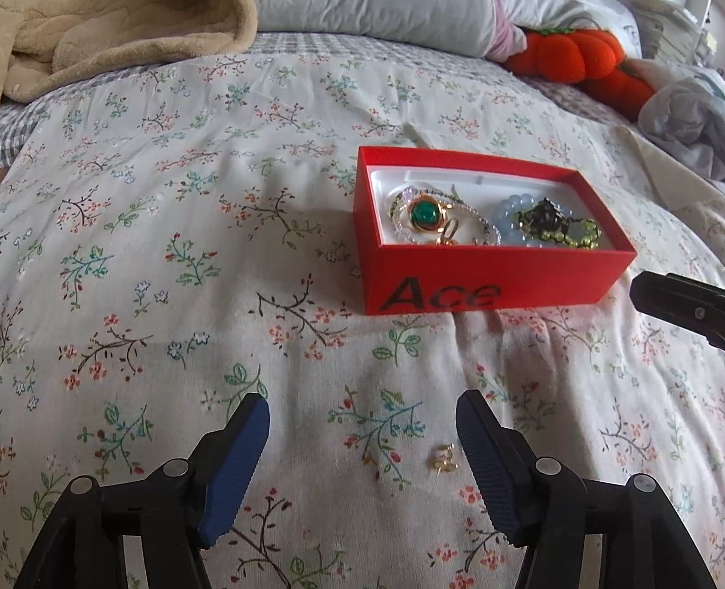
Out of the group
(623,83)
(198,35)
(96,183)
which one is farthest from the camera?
(623,83)

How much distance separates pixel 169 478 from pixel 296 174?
24.7 cm

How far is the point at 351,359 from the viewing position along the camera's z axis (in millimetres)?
180

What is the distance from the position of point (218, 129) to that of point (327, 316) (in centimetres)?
28.3

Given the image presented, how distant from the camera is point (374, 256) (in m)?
0.168

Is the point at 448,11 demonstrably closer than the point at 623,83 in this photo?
Yes

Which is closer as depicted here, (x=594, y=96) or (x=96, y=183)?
(x=96, y=183)

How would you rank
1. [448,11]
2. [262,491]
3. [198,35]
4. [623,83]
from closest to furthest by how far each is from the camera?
[262,491] < [198,35] < [448,11] < [623,83]

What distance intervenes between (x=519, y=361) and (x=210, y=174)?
0.885ft

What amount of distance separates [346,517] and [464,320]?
0.432 feet

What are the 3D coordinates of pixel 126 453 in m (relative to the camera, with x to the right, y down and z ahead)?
(-0.111, 0.074, 0.123)

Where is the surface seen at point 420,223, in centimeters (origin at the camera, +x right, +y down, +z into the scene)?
(3.3, -4.1, 19.5)

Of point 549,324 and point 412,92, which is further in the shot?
point 412,92

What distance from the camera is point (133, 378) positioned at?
14.7cm

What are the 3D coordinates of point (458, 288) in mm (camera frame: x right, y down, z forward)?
(54, -3, 190)

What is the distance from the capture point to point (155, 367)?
0.504 feet

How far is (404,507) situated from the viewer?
13.4 cm

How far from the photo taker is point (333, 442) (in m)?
0.152

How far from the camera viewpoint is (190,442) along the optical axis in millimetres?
136

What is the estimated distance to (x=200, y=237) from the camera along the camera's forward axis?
215mm

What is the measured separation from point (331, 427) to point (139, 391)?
99 millimetres

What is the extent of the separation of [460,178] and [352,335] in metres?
0.133

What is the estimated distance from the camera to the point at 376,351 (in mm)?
185
